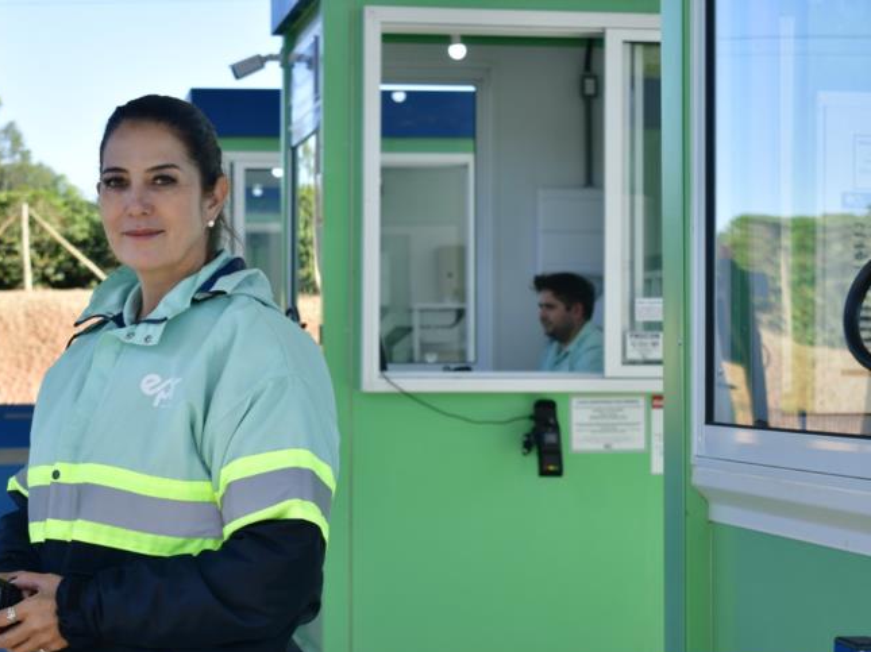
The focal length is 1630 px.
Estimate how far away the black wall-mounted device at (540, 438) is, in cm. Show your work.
Opposite edges: (540, 399), (543, 477)
Real span ~ 30.2 cm
Span in pixels = sqrt((543 - 540)**2 + (477 - 399)**2) = 78 px
Distance = focal length * real span / span in pixels = 1630 * 30.2 / 78 = 631.1 cm
